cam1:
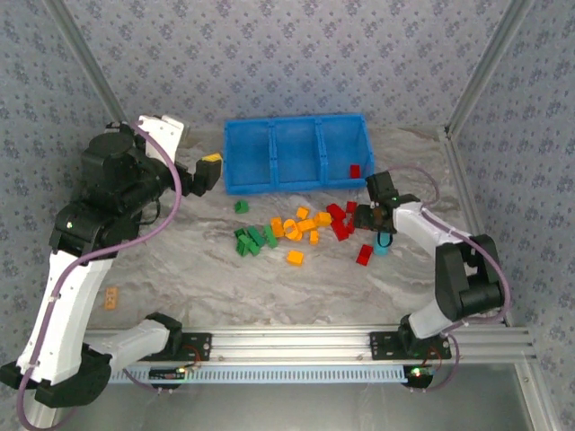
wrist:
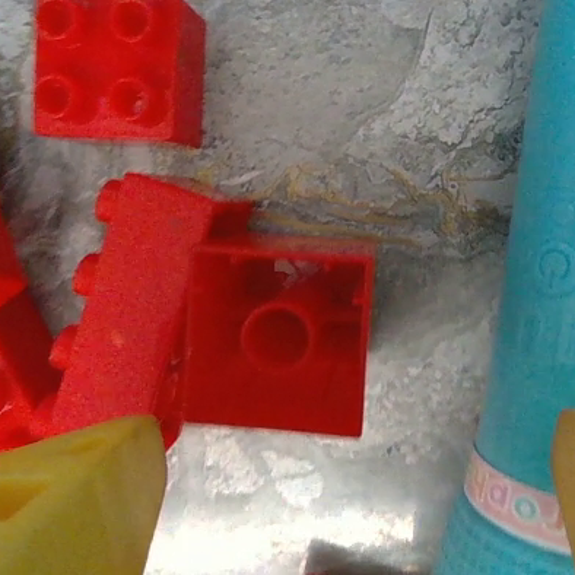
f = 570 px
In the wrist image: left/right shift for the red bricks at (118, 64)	left 5 cm
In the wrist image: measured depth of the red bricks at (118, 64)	12 cm
